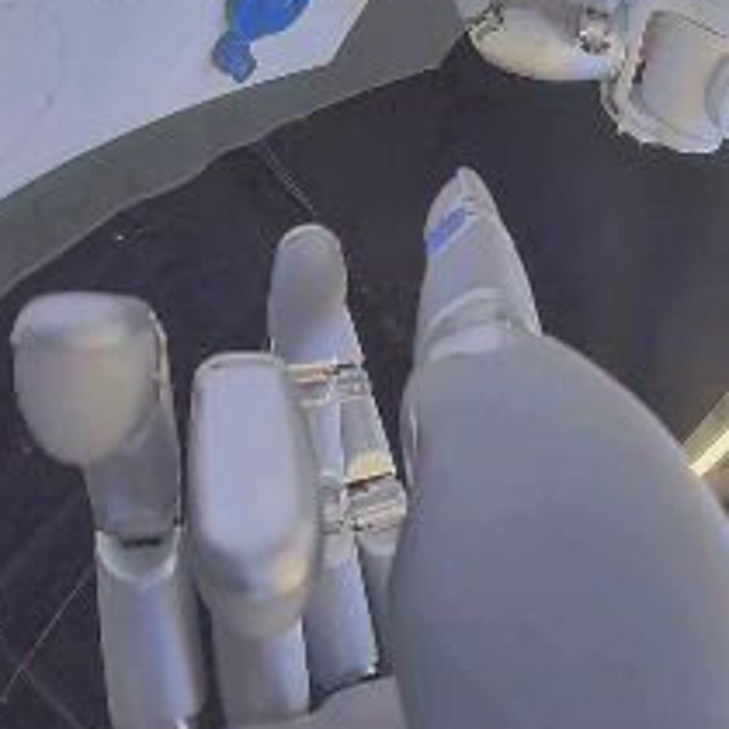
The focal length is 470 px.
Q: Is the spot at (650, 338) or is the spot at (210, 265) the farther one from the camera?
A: The spot at (650, 338).
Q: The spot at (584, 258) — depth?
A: 108.2 centimetres.
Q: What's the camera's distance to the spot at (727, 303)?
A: 103.4 centimetres.
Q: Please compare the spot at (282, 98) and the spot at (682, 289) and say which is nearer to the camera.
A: The spot at (282, 98).
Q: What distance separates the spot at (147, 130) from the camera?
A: 26.5 centimetres.
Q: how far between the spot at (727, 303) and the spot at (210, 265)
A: 131.2 centimetres.
